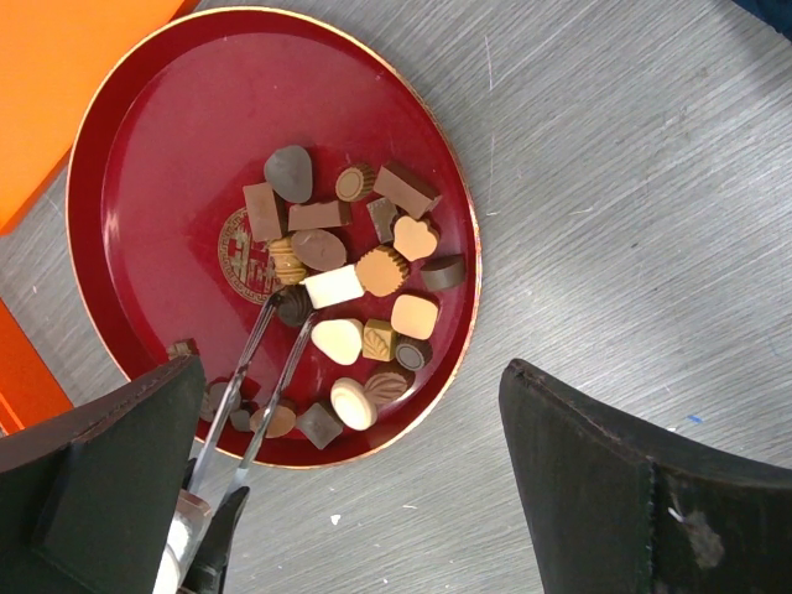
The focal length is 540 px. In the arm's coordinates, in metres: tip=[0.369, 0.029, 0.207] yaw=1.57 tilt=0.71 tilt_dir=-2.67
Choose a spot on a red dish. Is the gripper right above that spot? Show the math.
Red dish: at (245, 81)
Where the gripper would land: (462, 261)
Error right in the picture ~ -0.143 m
Error up in the picture ~ 0.106 m
Picture right, in the arm's axes = (cos(yaw), sin(yaw)) = (cos(1.57), sin(1.57)) = (0.001, 1.000)
Picture up, in the arm's axes = (-sin(yaw), cos(yaw)) = (-1.000, 0.001)
Move = error right * picture right + error up * picture up = -0.143 * (0.001, 1.000) + 0.106 * (-1.000, 0.001) = (-0.106, -0.143) m
New position = tip + move = (0.369, 0.029) + (-0.106, -0.143) = (0.263, -0.114) m
Length of the move = sqrt((-0.106)**2 + (-0.143)**2) = 0.178 m
Lined up (within 0.02 m)? 0.178 >= 0.02, so no
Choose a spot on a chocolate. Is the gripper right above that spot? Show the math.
Chocolate: at (318, 248)
Where the gripper would land: (462, 261)
Error right in the picture ~ -0.088 m
Error up in the picture ~ 0.004 m
Picture right, in the arm's axes = (cos(yaw), sin(yaw)) = (cos(1.57), sin(1.57)) = (0.001, 1.000)
Picture up, in the arm's axes = (-sin(yaw), cos(yaw)) = (-1.000, 0.001)
Move = error right * picture right + error up * picture up = -0.088 * (0.001, 1.000) + 0.004 * (-1.000, 0.001) = (-0.004, -0.088) m
New position = tip + move = (0.369, 0.029) + (-0.004, -0.088) = (0.365, -0.059) m
Length of the move = sqrt((-0.004)**2 + (-0.088)**2) = 0.088 m
Lined up (within 0.02 m)? 0.088 >= 0.02, so no
